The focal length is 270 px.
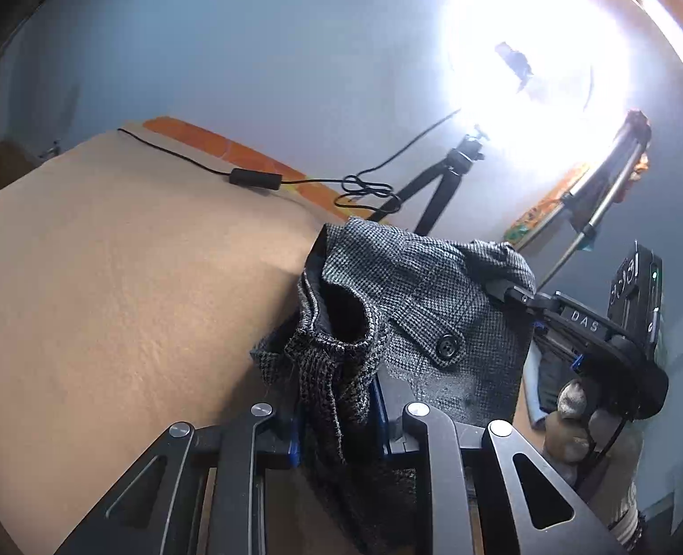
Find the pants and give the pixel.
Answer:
(416, 297)

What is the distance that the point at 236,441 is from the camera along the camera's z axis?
0.061 meters

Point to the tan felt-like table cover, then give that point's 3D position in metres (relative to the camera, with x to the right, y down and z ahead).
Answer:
(122, 281), at (-0.171, 0.001, 0.165)

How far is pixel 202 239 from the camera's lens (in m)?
0.237

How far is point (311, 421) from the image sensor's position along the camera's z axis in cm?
8.5

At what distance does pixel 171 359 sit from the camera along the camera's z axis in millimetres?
153

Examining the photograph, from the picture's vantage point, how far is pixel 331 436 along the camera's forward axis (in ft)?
0.265

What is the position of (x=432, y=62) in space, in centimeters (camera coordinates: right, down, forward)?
(13.2, -31.4, 29.2)

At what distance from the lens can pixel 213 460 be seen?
2.42 inches

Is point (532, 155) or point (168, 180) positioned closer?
point (168, 180)

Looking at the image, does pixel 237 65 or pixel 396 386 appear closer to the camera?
pixel 396 386

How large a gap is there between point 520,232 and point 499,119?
8.16 inches

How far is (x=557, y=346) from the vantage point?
197 mm

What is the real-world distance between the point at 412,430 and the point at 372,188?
288 mm

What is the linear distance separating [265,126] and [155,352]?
1.263 feet

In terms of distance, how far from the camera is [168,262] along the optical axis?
200 mm

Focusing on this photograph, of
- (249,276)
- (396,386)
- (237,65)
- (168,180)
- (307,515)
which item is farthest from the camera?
(237,65)

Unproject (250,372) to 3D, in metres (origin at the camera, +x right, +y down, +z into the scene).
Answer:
(-0.064, 0.067, 0.178)

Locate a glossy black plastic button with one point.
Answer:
(446, 347)

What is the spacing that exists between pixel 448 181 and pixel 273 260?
8.33 inches
